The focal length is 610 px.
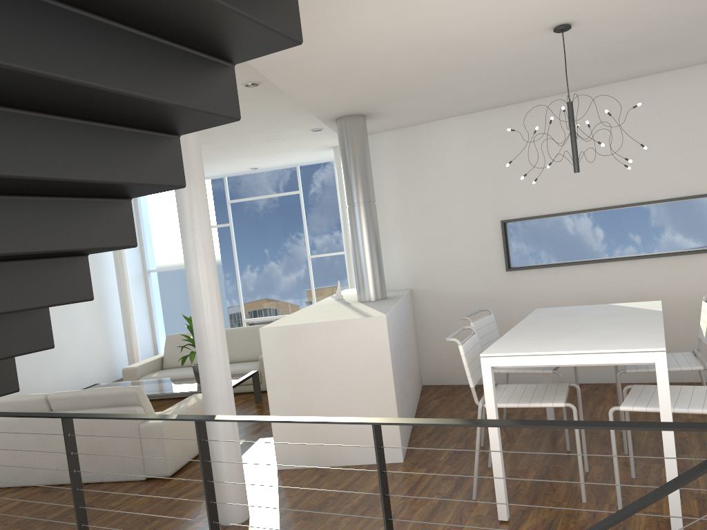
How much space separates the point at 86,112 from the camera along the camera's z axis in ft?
5.15

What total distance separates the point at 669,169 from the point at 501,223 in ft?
4.03

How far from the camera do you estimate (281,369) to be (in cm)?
356

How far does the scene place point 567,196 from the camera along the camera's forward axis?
463 centimetres

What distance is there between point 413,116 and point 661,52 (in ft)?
5.67

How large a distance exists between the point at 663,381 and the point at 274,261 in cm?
629

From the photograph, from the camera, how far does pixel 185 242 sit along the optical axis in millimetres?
2858

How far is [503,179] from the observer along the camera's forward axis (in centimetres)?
482

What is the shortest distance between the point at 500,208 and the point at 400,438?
2212mm

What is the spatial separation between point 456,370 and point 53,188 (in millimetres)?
3995

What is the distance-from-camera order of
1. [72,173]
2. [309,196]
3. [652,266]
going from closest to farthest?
[72,173]
[652,266]
[309,196]

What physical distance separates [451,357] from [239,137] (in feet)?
9.20

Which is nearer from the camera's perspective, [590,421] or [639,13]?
[590,421]

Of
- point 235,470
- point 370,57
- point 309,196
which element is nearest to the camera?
point 235,470

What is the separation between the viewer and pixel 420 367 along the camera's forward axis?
5241 mm

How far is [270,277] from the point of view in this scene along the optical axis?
26.8 ft

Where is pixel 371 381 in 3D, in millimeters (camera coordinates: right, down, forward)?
(104, 573, 3472)

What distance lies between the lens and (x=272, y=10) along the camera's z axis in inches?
63.3

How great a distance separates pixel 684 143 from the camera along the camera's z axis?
4254 millimetres

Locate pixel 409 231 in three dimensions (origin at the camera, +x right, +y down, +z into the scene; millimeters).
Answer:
(473, -421, 5208)

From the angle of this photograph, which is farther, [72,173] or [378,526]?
[378,526]

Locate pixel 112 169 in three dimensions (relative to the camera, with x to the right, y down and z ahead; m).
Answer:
(-0.67, -0.31, 1.71)

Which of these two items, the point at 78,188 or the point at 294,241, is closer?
the point at 78,188
